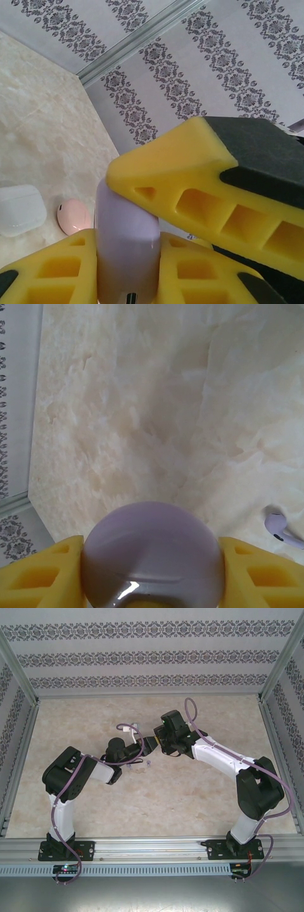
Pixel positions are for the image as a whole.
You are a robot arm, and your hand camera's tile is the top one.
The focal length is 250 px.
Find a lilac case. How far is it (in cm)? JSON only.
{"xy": [126, 253], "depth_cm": 6.9}
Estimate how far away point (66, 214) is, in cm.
28.7
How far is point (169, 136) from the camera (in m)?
0.083
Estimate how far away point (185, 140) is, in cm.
7.7
